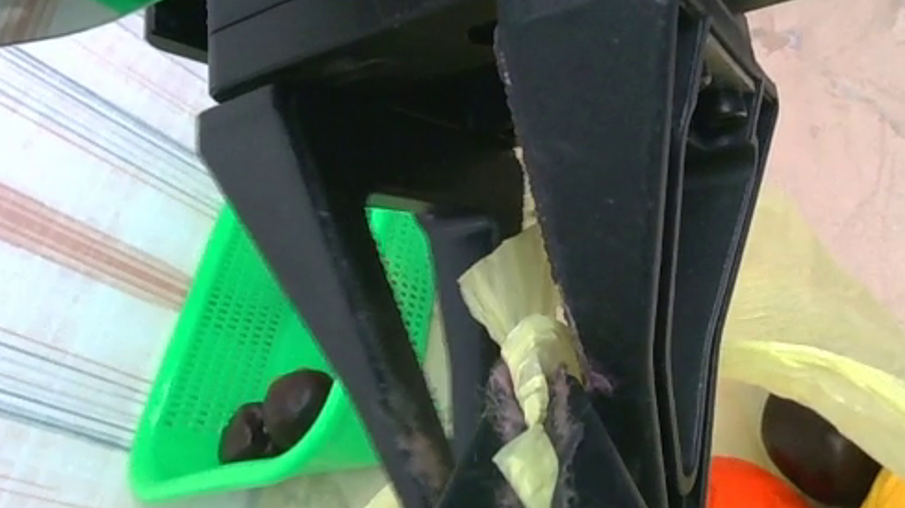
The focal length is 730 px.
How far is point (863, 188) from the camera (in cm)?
40.4
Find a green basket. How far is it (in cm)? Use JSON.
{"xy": [240, 336], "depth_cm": 66.9}
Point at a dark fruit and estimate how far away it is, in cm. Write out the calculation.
Pixel: (297, 395)
Opposite edges: (273, 441), (309, 370)
Span in pixels = sqrt((309 - 273)^2 + (441 - 370)^2) = 80 px
Real span: about 5.7 cm
Distance from the camera = focal length * real span / span in pixels = 730 * 5.7 / 80 = 52.0 cm
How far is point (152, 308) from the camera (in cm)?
64.1
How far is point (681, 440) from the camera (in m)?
0.10
